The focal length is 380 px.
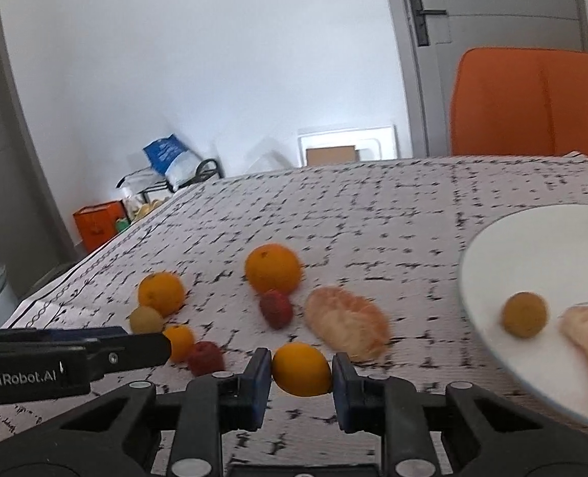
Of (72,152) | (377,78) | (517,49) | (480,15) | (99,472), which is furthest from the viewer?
(72,152)

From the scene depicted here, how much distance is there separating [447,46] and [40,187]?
104.07 inches

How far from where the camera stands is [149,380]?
22.9 centimetres

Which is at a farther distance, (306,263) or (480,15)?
(480,15)

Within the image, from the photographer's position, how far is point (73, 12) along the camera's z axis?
5.871 ft

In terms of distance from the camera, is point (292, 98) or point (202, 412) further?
point (292, 98)

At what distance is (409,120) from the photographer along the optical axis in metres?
1.59

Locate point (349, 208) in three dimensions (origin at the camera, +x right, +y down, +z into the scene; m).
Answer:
(0.058, -0.032, 0.394)

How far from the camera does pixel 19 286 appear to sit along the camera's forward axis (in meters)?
2.13

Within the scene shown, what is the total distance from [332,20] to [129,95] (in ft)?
4.07

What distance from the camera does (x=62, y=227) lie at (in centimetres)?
240.5

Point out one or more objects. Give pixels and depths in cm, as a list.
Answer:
- small brown-yellow fruit (523, 313): 17.6 cm
- white plate (548, 237): 22.9 cm
- small orange fruit (300, 368): 12.0 cm

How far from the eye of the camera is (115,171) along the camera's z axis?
89.54 inches

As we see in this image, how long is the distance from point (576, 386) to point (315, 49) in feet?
5.64

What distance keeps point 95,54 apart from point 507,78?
2.23 meters

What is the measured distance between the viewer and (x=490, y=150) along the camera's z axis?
2.032 ft

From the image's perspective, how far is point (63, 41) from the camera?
190.5 cm

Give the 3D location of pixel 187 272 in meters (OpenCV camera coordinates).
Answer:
(-0.097, 0.031, 0.339)
